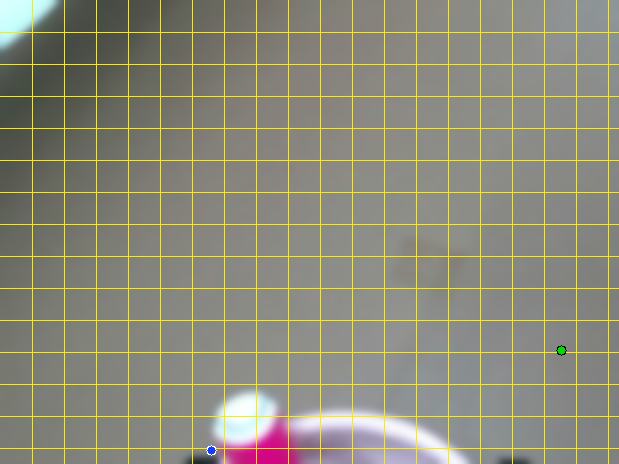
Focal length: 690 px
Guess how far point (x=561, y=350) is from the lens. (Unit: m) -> 0.269 m or so.
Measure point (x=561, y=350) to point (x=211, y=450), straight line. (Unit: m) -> Looks like 0.144 m.
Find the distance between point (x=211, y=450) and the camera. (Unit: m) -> Its depth is about 0.278 m.
